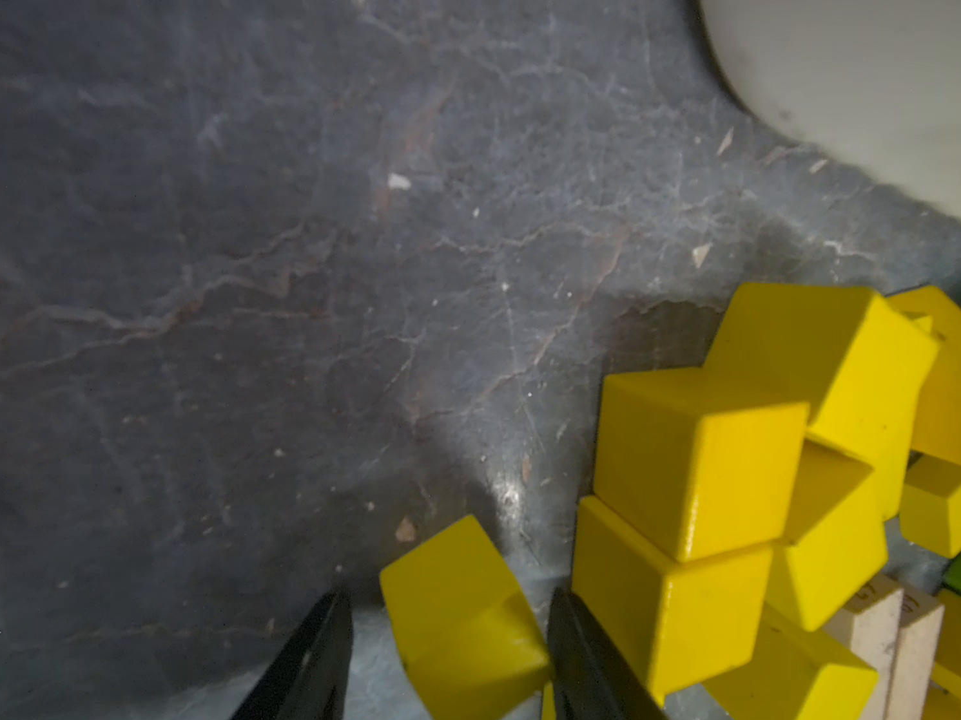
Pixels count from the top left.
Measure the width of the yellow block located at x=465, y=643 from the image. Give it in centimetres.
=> 2.4 centimetres
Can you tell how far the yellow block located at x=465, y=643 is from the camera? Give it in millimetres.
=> 78 millimetres
